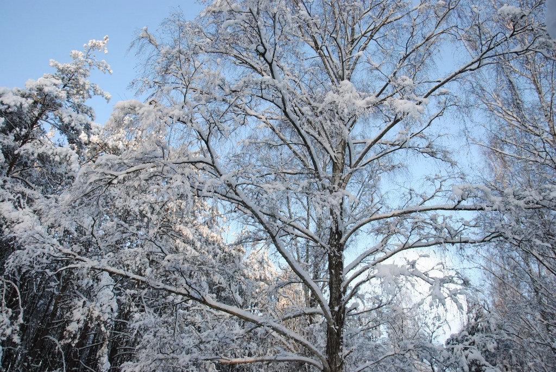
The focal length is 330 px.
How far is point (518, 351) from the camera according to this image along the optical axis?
7453 millimetres

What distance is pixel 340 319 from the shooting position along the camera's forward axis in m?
4.64

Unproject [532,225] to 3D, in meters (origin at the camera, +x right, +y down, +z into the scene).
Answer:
(3.05, 0.47, 3.97)

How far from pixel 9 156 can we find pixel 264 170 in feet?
29.5

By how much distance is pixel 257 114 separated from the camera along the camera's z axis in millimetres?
5348

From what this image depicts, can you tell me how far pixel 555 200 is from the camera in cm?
381

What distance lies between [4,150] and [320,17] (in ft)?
30.4

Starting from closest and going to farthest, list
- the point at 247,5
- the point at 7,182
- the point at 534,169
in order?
the point at 247,5, the point at 534,169, the point at 7,182

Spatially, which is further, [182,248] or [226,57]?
[182,248]

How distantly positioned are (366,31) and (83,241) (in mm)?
10154

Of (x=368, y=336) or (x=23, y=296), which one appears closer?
(x=368, y=336)

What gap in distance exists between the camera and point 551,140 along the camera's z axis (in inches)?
242

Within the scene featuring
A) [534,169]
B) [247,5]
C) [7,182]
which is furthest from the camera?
[7,182]

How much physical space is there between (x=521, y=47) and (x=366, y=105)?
101 inches

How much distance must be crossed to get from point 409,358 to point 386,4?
5.76 meters

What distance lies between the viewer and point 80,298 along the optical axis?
10.6m

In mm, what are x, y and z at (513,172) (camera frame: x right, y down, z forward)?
(5675, -313, 7957)

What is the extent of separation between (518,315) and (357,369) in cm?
458

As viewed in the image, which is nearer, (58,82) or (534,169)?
(534,169)

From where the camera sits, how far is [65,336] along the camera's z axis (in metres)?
9.97

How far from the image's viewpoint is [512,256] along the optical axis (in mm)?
5664

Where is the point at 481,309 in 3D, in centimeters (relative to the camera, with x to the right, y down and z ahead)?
(278, 169, 452)

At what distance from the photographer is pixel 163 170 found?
11.1 ft
